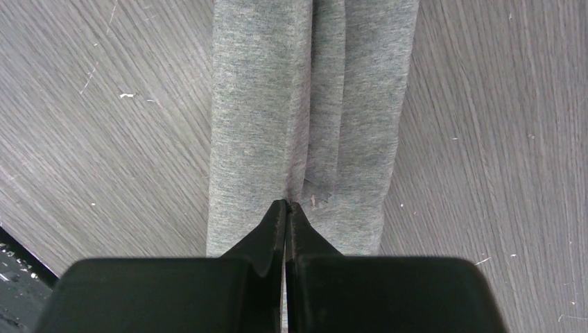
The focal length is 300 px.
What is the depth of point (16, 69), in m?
0.145
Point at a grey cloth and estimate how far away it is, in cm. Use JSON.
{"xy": [311, 58], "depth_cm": 14.9}
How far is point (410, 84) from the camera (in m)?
0.161
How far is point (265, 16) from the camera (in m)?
0.139
